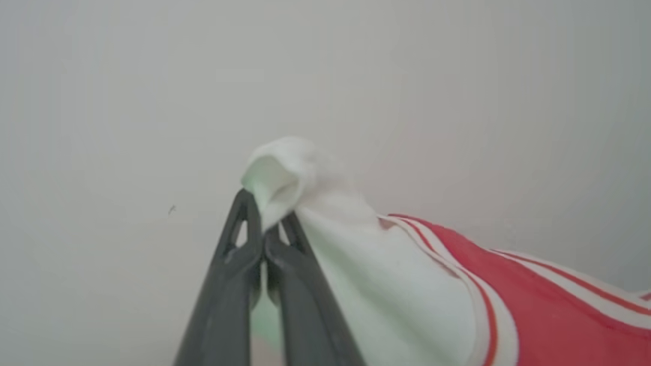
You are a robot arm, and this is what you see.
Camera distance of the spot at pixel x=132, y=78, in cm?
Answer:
29.4 cm
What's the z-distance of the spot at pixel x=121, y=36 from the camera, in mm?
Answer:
282 mm
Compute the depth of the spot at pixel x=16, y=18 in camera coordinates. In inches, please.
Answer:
9.9 in
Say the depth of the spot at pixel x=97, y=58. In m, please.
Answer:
0.279 m
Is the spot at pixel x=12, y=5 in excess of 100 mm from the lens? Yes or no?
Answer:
yes
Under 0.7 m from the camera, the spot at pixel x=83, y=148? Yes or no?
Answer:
yes
